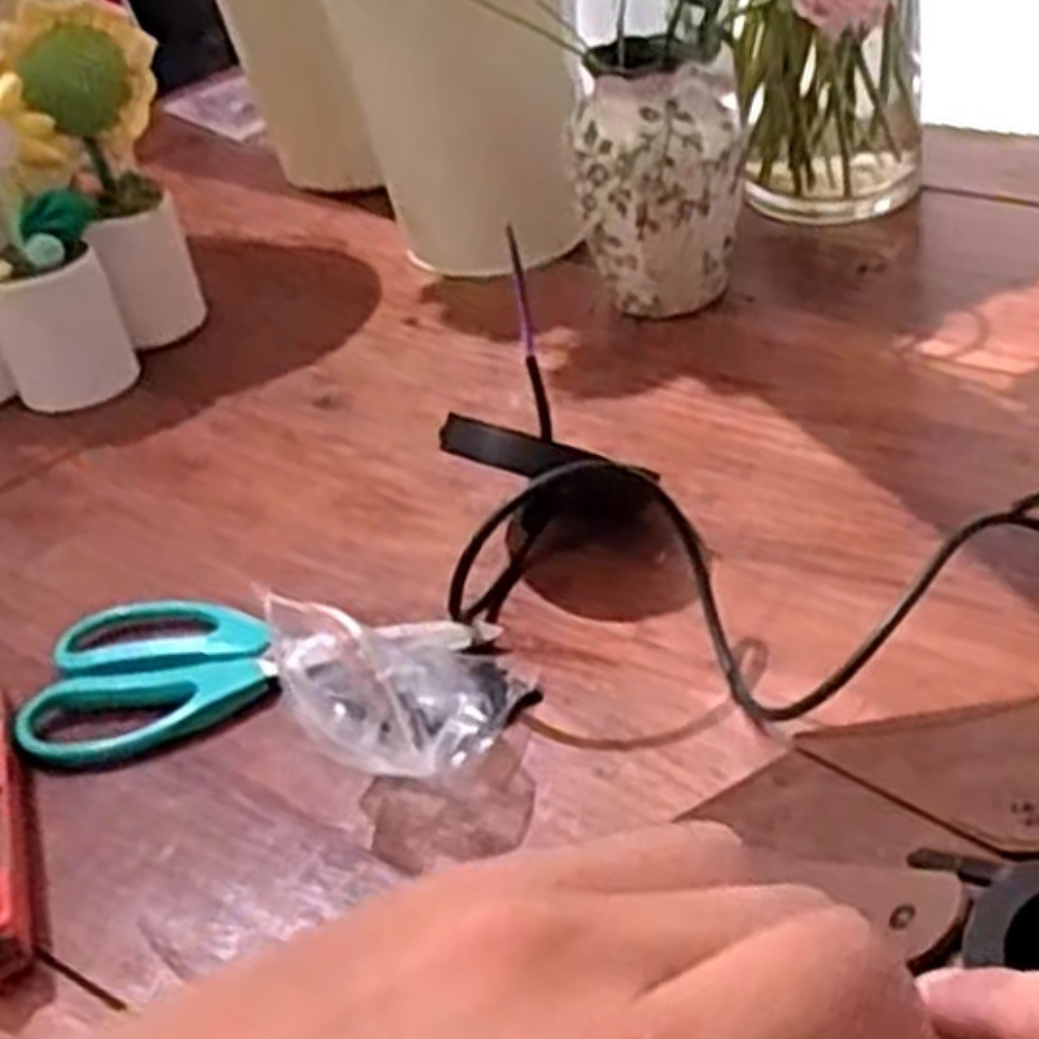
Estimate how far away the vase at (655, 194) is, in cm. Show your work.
Edges: (655, 38), (655, 319)
True size ≈ 15.7 cm
Apparent size = 319 − 38 = 281 px
Focal length ≈ 1370 px
Distance = focal length × true size ÷ apparent size = 1370 × 15.7 ÷ 281 = 76.5 cm
